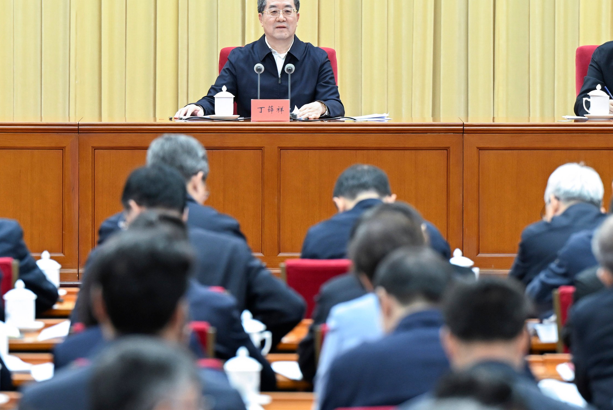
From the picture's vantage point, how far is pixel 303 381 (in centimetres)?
782

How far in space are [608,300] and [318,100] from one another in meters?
6.99

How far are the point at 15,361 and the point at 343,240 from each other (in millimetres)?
1566

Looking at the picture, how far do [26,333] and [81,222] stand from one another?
333cm

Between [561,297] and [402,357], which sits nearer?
[402,357]

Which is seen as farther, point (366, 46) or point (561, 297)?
point (366, 46)

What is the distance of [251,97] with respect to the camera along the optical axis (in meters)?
13.6

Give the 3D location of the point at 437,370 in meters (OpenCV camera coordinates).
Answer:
(0.26, 0.33, 5.56)

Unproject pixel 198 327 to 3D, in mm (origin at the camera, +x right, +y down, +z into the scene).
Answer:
(-257, 291, 6553)

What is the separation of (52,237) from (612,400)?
6.05m

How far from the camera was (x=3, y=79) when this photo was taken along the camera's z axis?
17.3m

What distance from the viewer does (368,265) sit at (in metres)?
6.81

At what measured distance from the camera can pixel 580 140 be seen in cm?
1205

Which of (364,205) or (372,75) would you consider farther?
(372,75)

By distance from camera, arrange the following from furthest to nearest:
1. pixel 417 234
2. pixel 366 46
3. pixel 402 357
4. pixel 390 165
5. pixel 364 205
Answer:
pixel 366 46, pixel 390 165, pixel 364 205, pixel 417 234, pixel 402 357

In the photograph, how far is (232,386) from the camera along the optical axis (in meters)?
5.13

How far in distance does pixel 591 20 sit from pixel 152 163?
8801mm

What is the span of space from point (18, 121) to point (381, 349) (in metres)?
6.85

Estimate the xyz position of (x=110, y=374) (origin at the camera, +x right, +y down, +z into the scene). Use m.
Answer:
(-0.28, 0.25, 4.02)

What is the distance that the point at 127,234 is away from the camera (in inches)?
220

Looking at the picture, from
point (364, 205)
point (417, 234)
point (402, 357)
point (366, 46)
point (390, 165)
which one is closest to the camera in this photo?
point (402, 357)

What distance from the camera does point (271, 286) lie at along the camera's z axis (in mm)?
8097

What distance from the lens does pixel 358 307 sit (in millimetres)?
6487
